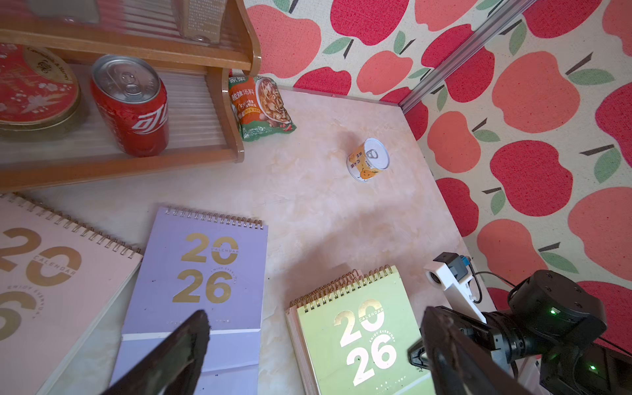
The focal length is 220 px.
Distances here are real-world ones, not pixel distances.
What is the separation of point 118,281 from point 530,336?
490mm

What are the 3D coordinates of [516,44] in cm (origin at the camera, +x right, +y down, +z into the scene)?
(51.9, -35.3, 55.9)

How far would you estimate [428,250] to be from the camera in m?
0.54

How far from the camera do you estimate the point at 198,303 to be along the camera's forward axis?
0.891 ft

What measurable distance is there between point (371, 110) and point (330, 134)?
0.696 feet

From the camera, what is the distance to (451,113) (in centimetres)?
69.6

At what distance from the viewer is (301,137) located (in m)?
0.48

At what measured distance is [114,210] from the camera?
0.903 feet

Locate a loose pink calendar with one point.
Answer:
[68,290]

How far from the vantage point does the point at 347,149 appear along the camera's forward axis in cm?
53.7

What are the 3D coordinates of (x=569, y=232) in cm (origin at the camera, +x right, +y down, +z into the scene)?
(60.5, 8.7, 51.9)

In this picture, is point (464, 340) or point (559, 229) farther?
point (559, 229)

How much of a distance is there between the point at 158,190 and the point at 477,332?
1.500 ft

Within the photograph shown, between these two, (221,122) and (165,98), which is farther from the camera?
(221,122)

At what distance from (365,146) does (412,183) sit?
233 millimetres

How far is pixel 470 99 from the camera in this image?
651 millimetres

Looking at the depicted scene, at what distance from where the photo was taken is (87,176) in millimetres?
253

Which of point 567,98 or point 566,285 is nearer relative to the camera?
point 566,285
